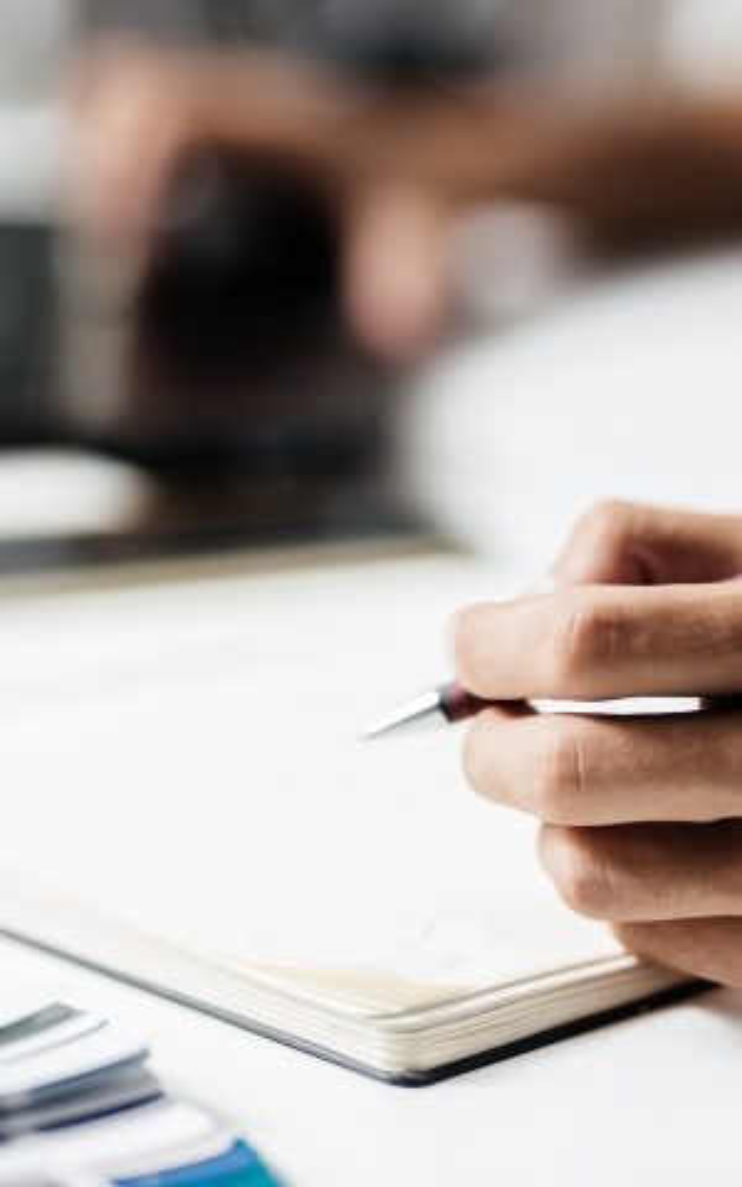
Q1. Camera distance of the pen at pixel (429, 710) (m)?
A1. 0.470 m

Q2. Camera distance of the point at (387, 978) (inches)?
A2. 16.9 in

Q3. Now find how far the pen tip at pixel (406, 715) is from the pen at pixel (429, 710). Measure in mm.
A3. 5 mm

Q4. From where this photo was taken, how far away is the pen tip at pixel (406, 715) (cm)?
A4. 47.2 cm

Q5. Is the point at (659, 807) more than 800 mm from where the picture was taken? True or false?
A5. False

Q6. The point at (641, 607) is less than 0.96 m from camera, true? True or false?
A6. True

